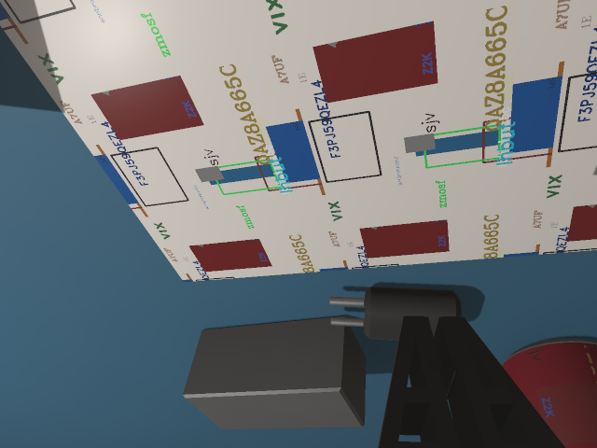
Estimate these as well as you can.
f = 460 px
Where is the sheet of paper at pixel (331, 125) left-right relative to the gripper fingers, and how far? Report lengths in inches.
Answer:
0.9 in to the left.
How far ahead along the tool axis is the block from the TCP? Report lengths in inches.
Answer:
About 2.7 in.
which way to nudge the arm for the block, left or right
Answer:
Left.
